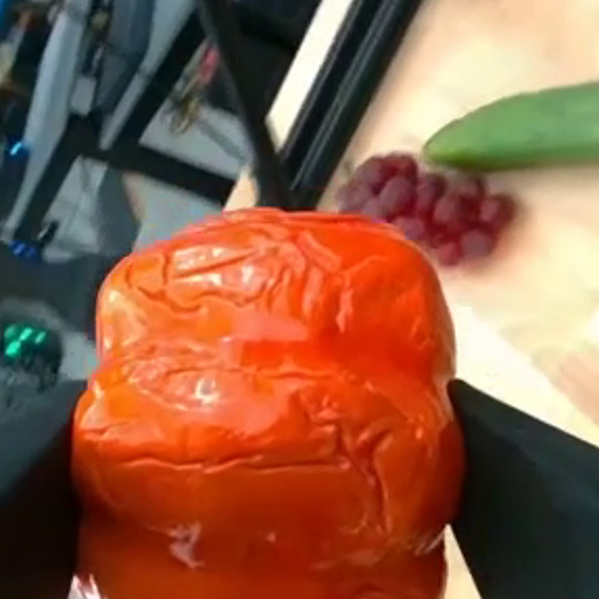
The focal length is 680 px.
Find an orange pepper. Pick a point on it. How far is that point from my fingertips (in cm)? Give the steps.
Where the fingertips would meet: pixel (272, 406), depth ≈ 11.0 cm
Orange pepper: pixel (272, 447), depth ≈ 8.2 cm
Ahead = object depth − fingertip depth = 8.2 − 11.0 = -2.8 cm
Right of the fingertips ≈ -0.2 cm
Down from the fingertips ≈ 0.0 cm
Distance = √(ahead² + right² + down²) = √((-2.8)² + (-0.2)² + 0.0²) = 2.8 cm
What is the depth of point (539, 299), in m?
0.34
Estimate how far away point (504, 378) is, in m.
0.35
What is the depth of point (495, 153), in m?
0.36
